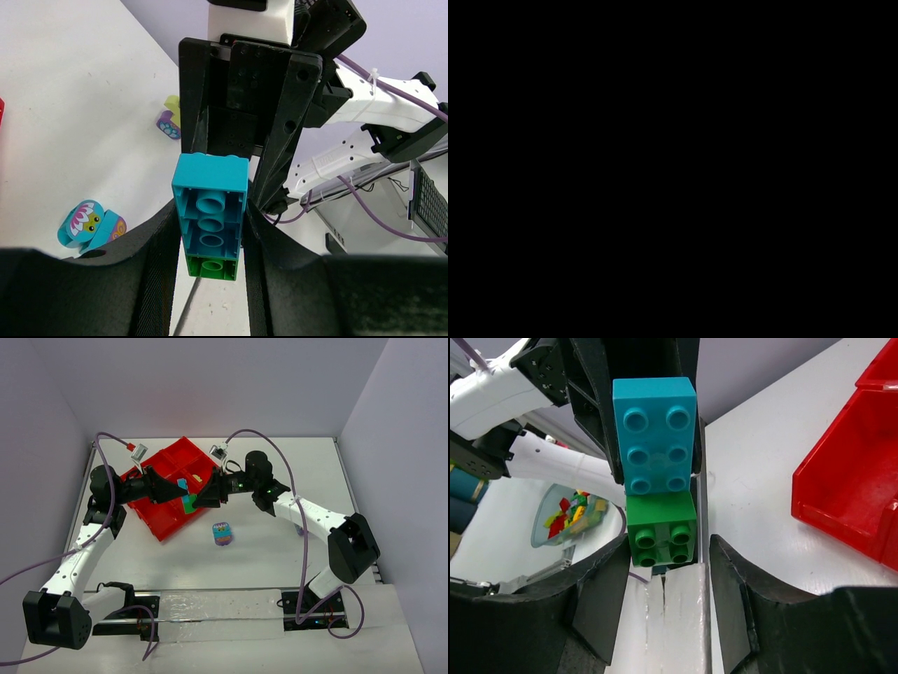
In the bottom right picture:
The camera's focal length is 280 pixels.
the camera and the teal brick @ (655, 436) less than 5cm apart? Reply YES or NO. NO
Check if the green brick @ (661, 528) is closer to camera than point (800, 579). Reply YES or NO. YES
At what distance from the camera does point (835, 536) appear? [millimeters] Looks like 324mm.
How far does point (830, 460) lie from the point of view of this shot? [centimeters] Somewhere near 35.4cm.
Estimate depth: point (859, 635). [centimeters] It's about 3.1cm away.
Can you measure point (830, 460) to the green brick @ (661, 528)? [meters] Straight line: 0.316m.
